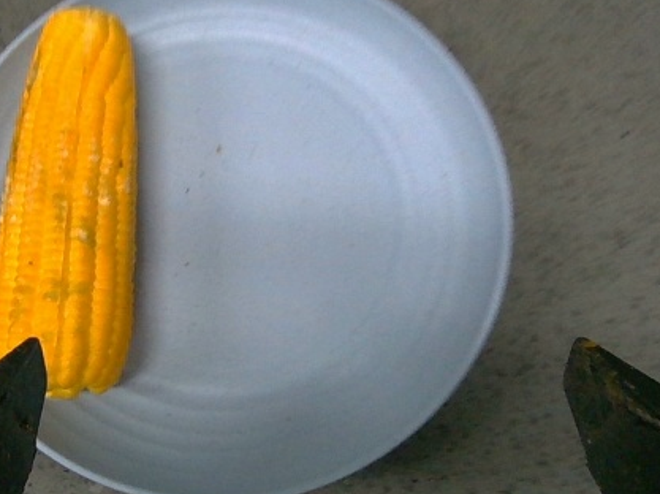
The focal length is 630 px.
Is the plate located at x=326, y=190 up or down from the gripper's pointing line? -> Down
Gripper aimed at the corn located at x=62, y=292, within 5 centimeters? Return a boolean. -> False
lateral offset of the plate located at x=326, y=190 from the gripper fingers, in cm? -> 2.8 centimeters right
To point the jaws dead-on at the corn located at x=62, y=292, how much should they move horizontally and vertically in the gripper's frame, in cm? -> 6.9 centimeters left; 6.0 centimeters down
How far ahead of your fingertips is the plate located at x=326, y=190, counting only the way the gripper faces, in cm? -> 16.1 centimeters
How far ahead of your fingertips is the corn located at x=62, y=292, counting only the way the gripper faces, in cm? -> 9.5 centimeters
